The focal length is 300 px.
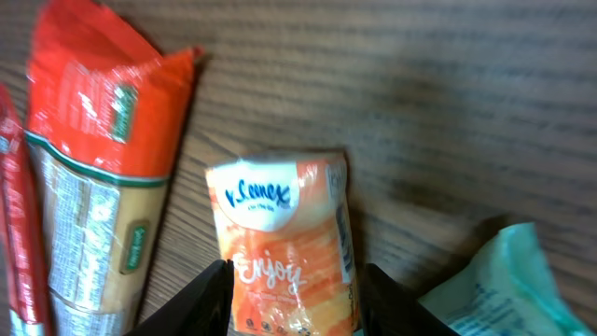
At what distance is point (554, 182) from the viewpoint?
0.102m

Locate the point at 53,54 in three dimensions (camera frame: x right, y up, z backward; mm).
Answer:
(-104, 48, -128)

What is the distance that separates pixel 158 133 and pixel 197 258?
0.234ft

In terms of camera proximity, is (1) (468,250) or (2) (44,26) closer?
(1) (468,250)

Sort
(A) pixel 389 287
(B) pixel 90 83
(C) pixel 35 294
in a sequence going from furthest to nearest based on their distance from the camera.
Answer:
(C) pixel 35 294 → (B) pixel 90 83 → (A) pixel 389 287

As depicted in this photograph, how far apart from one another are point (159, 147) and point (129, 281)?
0.258 ft

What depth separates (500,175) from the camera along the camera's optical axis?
107 millimetres

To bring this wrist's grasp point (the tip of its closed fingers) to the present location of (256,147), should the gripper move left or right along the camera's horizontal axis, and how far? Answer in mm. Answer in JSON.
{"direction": "left", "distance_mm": 18}

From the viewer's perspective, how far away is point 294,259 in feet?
0.348

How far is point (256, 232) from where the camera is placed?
0.107 m

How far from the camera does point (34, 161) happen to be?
14.8 cm

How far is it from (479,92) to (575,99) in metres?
0.027

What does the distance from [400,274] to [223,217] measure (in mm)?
77

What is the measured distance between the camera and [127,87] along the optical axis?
0.123 meters

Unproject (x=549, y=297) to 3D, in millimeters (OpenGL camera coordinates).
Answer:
(74, -38, -88)

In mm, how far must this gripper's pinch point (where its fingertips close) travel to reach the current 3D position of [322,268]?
14

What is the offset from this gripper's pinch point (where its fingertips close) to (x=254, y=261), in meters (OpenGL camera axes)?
(-0.015, 0.000, -0.015)

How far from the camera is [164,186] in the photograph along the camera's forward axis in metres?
0.154

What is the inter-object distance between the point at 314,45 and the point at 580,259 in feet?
0.403

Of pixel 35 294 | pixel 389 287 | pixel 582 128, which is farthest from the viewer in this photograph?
pixel 35 294

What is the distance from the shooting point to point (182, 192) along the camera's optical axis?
16.1 cm

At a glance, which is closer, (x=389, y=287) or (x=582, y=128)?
(x=389, y=287)

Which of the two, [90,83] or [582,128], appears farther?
[90,83]

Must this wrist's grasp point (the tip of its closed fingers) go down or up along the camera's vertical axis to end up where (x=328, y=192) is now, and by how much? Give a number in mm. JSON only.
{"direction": "up", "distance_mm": 26}

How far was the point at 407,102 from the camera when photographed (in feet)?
0.375

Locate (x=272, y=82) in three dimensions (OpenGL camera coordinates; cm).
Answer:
(-1.0, 3.7, -13.3)

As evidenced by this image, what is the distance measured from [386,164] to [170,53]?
11.6 cm
